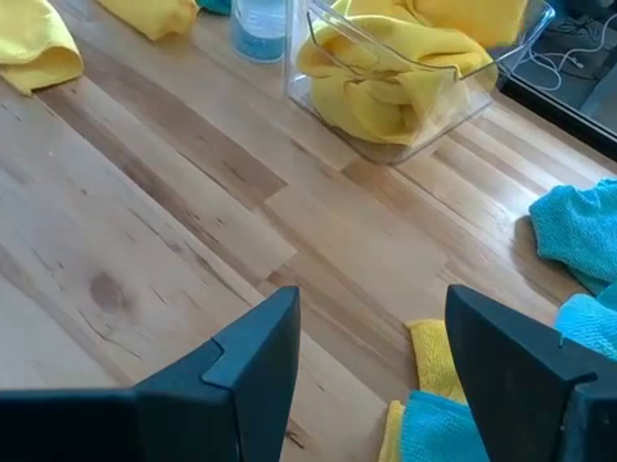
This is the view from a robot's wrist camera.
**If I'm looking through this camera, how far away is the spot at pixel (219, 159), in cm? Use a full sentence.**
From the viewpoint of this photo, the spot at pixel (219, 159) is 35 cm away.

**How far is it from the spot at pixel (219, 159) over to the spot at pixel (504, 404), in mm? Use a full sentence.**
The estimated distance from the spot at pixel (504, 404) to the spot at pixel (219, 159) is 307 mm.

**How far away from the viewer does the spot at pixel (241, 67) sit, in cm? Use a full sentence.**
The distance between the lens and the spot at pixel (241, 67) is 43 cm.

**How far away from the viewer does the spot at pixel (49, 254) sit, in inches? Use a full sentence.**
From where the picture was taken, the spot at pixel (49, 254) is about 11 in away.

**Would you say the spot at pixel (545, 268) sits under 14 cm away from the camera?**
no

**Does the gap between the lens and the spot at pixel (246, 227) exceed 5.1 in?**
yes

